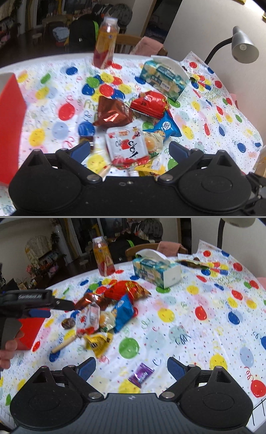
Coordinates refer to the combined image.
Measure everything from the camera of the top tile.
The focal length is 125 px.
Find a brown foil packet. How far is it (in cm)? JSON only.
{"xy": [112, 113], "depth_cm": 24.0}
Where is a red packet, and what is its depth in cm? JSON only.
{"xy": [149, 103], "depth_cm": 28.6}
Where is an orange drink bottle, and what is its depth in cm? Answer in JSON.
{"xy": [106, 43], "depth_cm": 34.5}
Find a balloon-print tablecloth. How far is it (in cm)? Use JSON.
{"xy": [49, 99], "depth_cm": 27.3}
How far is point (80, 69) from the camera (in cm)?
38.3
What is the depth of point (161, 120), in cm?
27.2
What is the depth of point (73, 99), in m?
0.296
